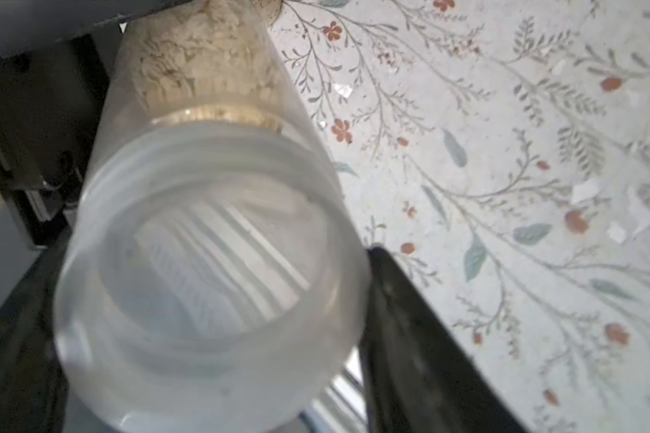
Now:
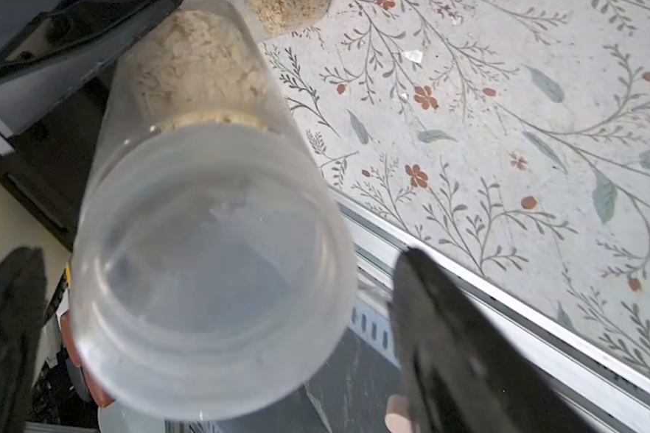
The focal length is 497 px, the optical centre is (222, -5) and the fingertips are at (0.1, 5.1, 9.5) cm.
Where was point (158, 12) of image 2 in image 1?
out of view
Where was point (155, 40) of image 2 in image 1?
[178, 14]
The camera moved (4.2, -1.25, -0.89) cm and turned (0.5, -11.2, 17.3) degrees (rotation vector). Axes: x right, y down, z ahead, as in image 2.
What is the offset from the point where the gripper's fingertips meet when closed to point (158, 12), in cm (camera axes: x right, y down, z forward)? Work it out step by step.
Match in image 1: out of view, so can't triangulate
Depth ≈ 16.8 cm
Right of the camera = (x − centre x) × depth / focal length = (158 − 222) × 16.8 / 497 = -2.2 cm
Down from the camera = (y − centre y) × depth / focal length = (12 − (-5)) × 16.8 / 497 = 0.6 cm
Offset = (right, down, depth) − fingertips = (-2.2, 0.6, 16.8) − (0.1, 5.1, 9.5) = (-2.3, -4.5, 7.3) cm
Between the fingers? no
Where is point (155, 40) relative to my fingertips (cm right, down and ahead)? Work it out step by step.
Match in image 1: (178, 14)
Lens distortion: small
Corrected for the turn = (178, 14) rotated by (-0.5, 11.2, -17.3) degrees = (282, 16)
Disparity in x = 282 − 155 = 127 px
Pixels from centre = 282 − 222 = 60 px
Depth = (focal length × move right − pixels from centre × move ahead) / disparity = (497 × 4.2 − 60 × (-0.89)) / 127 = (2087.4 − (-53.4)) / 127 = 2140.8 / 127 = 16.9 cm
Right of the camera = (x − centre x) × depth / focal length = (155 − 222) × 16.9 / 497 = -2.3 cm
Down from the camera = (y − centre y) × depth / focal length = (40 − (-5)) × 16.9 / 497 = 1.5 cm
Offset = (right, down, depth) − fingertips = (-2.3, 1.5, 16.9) − (0.1, 5.1, 9.5) = (-2.4, -3.6, 7.4) cm
Between the fingers? no
